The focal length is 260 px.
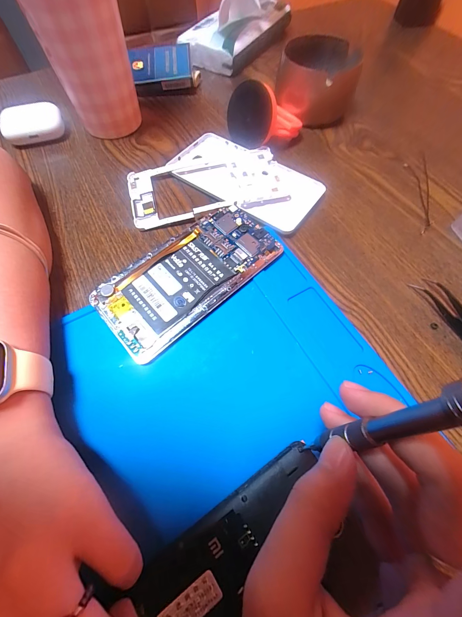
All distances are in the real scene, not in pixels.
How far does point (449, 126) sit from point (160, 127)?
333 millimetres

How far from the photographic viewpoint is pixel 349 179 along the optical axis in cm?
26.1

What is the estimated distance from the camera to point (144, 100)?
0.318m

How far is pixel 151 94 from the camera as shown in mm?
326

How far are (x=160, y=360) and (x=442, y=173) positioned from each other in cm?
32.8

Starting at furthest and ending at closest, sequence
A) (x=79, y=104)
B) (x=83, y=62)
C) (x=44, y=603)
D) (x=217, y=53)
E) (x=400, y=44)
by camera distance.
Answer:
(x=400, y=44)
(x=217, y=53)
(x=79, y=104)
(x=83, y=62)
(x=44, y=603)

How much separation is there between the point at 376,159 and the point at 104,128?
289 mm

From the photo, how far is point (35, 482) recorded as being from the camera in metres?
0.107

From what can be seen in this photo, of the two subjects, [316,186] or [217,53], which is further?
[217,53]

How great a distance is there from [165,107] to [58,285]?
0.259 m

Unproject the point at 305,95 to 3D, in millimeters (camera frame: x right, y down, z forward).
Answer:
(80, -229, 281)

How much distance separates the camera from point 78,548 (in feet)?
0.323

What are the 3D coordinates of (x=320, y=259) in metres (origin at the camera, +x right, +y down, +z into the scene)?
(0.075, -0.041, 0.218)

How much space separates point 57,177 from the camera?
0.845ft

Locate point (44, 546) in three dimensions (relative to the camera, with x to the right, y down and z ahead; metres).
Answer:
(-0.067, 0.085, 0.093)

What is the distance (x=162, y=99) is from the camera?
32.3cm

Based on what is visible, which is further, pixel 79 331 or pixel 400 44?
pixel 400 44

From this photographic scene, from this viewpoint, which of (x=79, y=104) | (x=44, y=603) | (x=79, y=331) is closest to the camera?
(x=44, y=603)

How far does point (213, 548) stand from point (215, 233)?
20.0 cm

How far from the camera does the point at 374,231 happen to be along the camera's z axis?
234mm

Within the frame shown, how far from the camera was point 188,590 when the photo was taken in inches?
4.95

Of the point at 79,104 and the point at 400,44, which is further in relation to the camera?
the point at 400,44

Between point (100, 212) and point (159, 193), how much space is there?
57 millimetres
